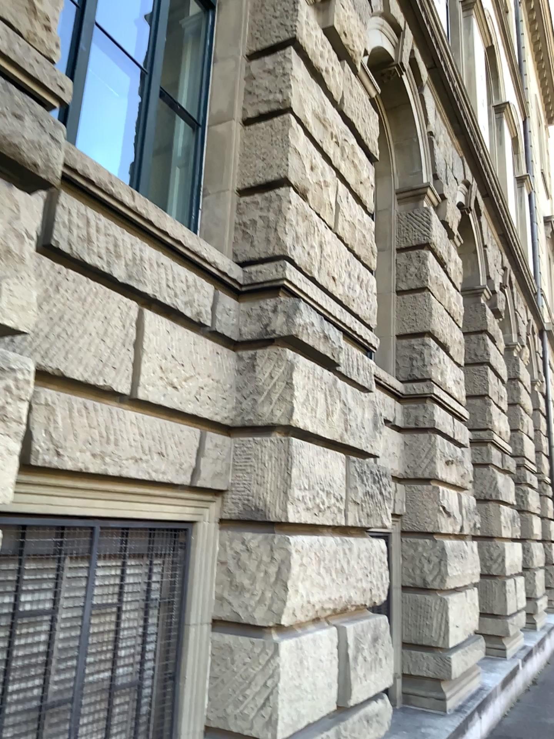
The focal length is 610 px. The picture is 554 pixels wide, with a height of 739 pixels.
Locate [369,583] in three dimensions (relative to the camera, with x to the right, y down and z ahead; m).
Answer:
(0.61, 1.46, 4.03)

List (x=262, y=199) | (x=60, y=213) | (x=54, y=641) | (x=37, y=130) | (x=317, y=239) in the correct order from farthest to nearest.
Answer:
(x=317, y=239)
(x=262, y=199)
(x=54, y=641)
(x=60, y=213)
(x=37, y=130)

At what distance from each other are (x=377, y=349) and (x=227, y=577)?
235 centimetres

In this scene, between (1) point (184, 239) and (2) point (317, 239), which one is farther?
(2) point (317, 239)

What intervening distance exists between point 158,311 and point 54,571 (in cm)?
126

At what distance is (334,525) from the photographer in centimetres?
360

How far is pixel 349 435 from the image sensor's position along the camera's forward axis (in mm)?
4039

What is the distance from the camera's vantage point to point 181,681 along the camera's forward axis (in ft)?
10.1

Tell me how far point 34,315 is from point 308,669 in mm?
2400

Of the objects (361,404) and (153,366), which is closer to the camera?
(153,366)

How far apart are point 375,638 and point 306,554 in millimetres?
1111

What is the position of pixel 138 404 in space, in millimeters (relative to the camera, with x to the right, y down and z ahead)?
(-636, 197, 2842)

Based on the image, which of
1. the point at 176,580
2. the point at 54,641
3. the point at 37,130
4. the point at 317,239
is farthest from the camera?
the point at 317,239

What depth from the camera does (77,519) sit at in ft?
8.97

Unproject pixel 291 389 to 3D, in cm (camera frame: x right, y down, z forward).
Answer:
(9, 16, 345)

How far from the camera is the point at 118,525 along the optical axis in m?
2.92

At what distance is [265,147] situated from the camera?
3.85 m

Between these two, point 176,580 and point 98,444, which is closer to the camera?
point 98,444

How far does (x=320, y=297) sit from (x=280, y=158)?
2.95 feet

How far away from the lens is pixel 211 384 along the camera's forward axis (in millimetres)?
3328

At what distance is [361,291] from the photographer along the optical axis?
15.2 ft

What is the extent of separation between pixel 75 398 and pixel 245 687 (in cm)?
168

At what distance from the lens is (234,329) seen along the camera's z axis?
3.52 metres
